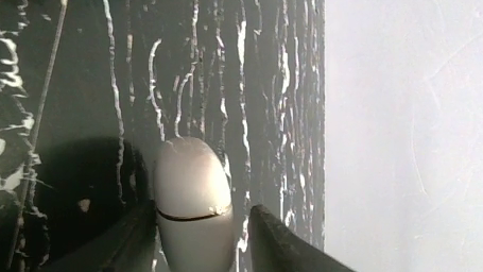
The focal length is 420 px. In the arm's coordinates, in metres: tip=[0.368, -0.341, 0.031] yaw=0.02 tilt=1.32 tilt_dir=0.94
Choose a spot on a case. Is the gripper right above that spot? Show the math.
Case: at (193, 208)
Spot straight below the gripper: (145, 209)
Error right in the picture ≈ -0.031 m, after correcting for the viewing angle (in raw pixels, the point is right of the landing spot)
Error up in the picture ≈ 0.006 m
Picture right, in the arm's axes = (cos(yaw), sin(yaw)) = (cos(0.02), sin(0.02)) = (1.000, 0.020)
Picture up, in the arm's axes = (-sin(yaw), cos(yaw)) = (-0.020, 1.000)
Move = error right × picture right + error up × picture up = -0.031 × (1.000, 0.020) + 0.006 × (-0.020, 1.000) = (-0.031, 0.005) m
Goal = tip + move = (0.368, -0.341) + (-0.031, 0.005) = (0.337, -0.336) m
Distance to move = √((-0.031)² + 0.005²) = 0.031 m
Lined up (within 0.02 m)? 0.031 ≥ 0.02, so no
